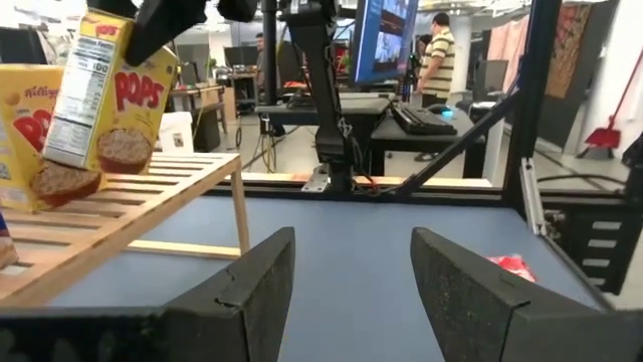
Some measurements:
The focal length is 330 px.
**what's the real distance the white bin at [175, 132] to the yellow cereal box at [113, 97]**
about 408 centimetres

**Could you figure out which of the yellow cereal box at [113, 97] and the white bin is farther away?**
the white bin

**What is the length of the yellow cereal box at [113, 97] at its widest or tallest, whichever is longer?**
about 12 centimetres

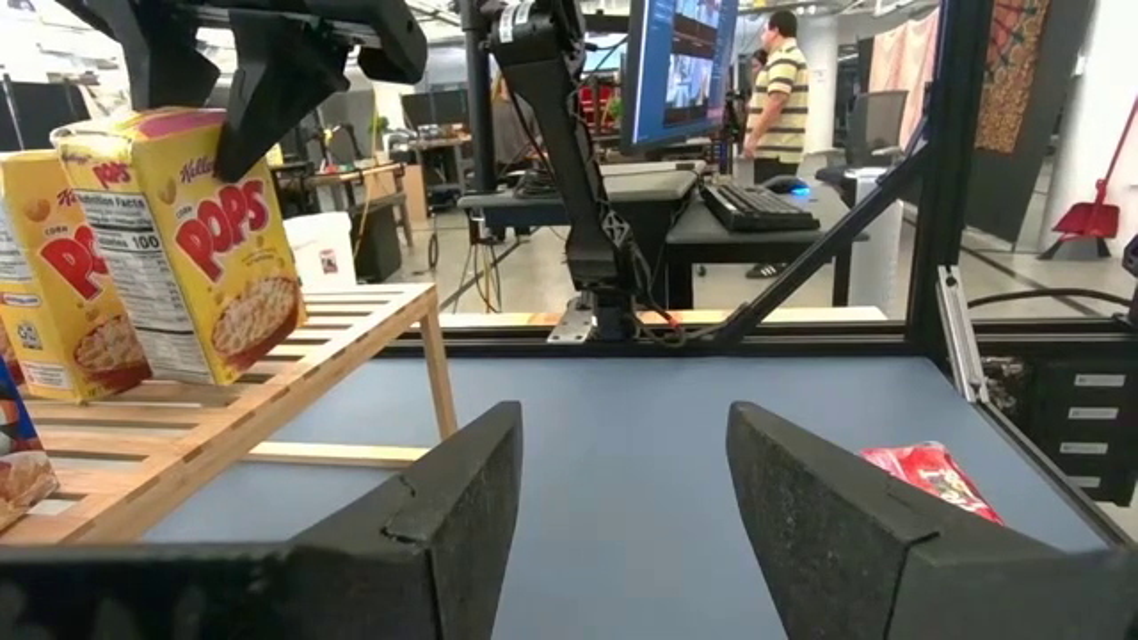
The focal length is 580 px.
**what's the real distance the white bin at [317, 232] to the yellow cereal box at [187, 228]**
about 401 centimetres

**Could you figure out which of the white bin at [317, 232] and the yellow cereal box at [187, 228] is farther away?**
the white bin

